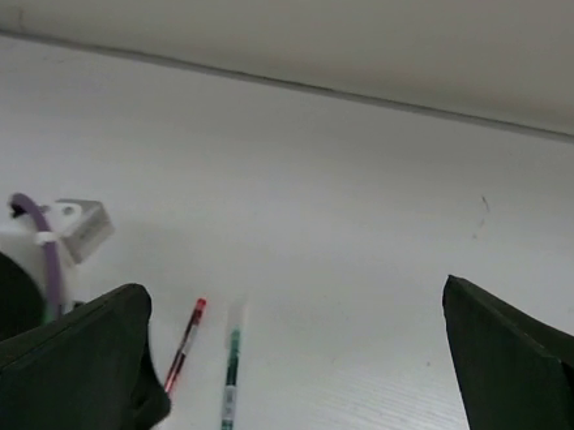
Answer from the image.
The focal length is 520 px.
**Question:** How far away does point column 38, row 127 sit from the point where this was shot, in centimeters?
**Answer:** 69.8 cm

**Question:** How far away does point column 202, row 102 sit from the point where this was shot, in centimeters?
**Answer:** 70.2 cm

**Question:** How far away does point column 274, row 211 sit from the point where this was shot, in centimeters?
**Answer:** 58.0 cm

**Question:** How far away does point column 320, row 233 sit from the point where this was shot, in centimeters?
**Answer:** 55.7 cm

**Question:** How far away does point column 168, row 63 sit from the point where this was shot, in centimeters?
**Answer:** 76.2 cm

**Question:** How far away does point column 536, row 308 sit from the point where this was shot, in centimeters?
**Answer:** 48.3 cm

